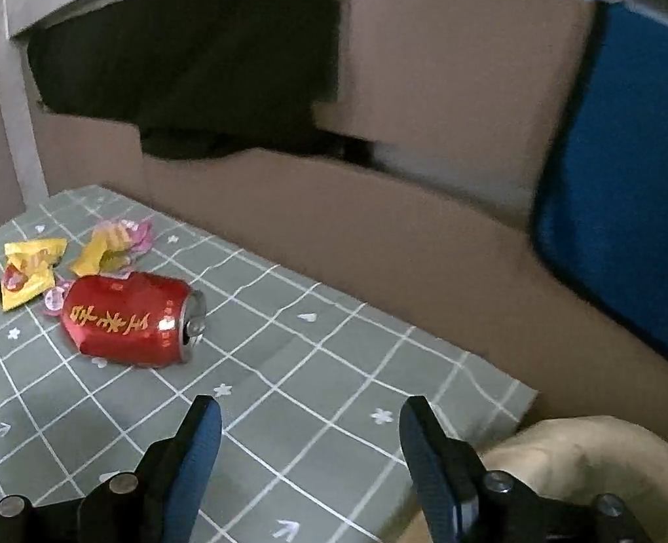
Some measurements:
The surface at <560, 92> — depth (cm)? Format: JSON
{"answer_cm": 18.9}
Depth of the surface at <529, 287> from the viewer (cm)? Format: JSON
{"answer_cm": 25.8}
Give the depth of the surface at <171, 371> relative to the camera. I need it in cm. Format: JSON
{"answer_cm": 27.1}
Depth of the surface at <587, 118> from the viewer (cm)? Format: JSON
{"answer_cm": 18.0}
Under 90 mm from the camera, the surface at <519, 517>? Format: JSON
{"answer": true}
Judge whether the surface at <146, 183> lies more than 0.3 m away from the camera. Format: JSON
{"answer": true}
